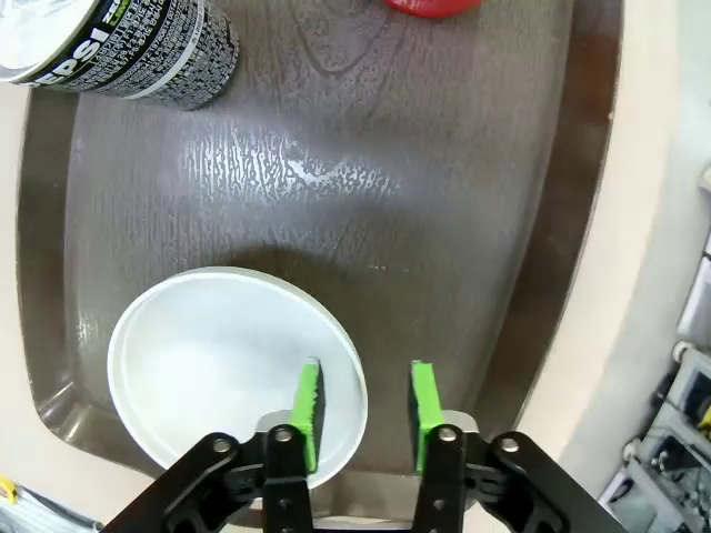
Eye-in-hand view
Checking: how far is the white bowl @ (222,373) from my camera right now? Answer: 188 mm
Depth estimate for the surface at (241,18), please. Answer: 158 mm
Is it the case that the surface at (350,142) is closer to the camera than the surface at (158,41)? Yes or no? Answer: no
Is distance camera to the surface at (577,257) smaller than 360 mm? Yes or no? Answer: yes
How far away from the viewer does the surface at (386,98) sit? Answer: 172 mm
